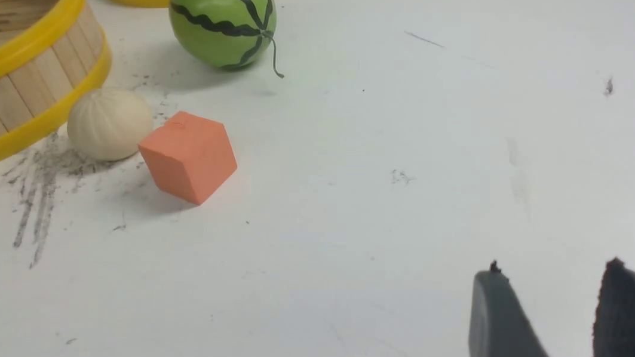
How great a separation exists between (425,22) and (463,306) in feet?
0.827

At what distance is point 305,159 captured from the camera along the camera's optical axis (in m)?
0.326

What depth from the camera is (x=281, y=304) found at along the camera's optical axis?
255 mm

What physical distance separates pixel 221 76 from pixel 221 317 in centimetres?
21.3

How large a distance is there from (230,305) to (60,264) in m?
0.106

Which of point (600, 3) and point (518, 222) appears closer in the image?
point (518, 222)

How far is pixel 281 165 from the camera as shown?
0.326 metres

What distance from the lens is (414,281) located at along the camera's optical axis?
25.0cm

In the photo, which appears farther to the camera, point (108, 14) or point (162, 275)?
point (108, 14)

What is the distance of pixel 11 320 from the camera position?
279mm

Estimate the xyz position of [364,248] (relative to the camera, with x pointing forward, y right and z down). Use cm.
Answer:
(26.9, 2.4, 3.5)

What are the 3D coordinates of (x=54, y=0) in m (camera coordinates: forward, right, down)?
(0.473, -0.223, -0.152)

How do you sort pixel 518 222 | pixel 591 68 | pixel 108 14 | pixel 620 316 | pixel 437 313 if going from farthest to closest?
pixel 108 14 → pixel 591 68 → pixel 518 222 → pixel 437 313 → pixel 620 316

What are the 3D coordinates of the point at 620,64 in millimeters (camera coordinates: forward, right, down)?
(335, 191, -72)

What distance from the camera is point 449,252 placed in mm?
258

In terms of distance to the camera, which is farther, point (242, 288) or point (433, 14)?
point (433, 14)

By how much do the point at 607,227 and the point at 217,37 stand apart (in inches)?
10.42

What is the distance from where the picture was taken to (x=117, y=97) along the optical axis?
34.4 cm

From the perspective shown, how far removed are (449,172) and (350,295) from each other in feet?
0.304

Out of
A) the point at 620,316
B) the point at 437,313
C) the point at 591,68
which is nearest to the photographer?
the point at 620,316

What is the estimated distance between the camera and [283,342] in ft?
0.787

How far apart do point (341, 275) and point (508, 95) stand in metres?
0.163

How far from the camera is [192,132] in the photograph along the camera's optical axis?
12.08 inches
